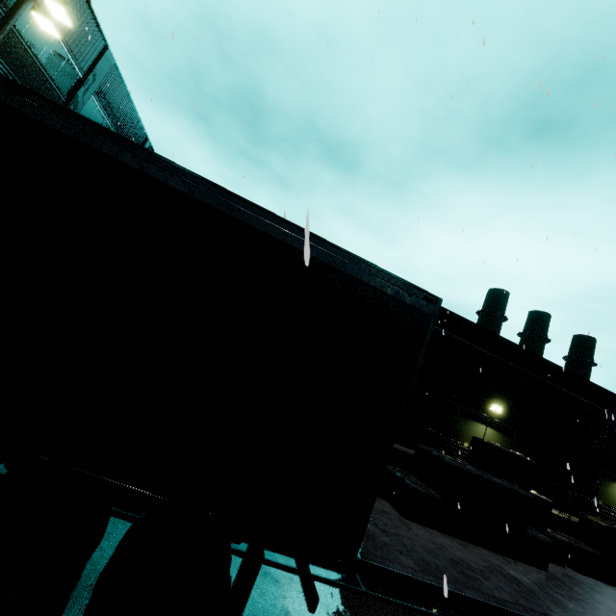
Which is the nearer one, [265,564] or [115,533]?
[115,533]

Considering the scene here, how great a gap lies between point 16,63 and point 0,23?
6.12 meters

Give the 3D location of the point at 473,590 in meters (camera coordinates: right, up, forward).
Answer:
(3.10, -5.31, 5.79)

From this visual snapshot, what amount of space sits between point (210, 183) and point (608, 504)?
2158 centimetres

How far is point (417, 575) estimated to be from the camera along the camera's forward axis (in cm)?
546

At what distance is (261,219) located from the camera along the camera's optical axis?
307cm

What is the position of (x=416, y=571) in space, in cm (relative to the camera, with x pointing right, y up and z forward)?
(197, -478, 559)

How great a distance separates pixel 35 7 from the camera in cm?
987

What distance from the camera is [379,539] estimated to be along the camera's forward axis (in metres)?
6.33

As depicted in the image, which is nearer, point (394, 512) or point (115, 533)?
point (115, 533)

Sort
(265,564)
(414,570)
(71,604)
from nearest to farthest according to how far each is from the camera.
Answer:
(71,604) → (265,564) → (414,570)

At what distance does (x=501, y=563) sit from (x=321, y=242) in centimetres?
1010

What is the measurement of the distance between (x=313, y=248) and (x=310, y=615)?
4.56 metres

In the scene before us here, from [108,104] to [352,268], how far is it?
24.6 metres

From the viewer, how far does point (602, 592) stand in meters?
9.34

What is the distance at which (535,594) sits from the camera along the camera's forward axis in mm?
6969

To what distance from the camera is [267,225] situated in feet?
10.1

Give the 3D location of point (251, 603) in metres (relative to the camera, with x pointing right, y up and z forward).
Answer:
(-0.67, -3.55, 3.69)

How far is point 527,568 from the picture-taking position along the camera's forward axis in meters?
8.59

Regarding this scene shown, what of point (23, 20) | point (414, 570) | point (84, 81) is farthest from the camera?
point (84, 81)

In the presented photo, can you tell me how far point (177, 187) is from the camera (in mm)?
2924

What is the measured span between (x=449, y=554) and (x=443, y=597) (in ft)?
6.73

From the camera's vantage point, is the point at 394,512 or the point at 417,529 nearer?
the point at 417,529
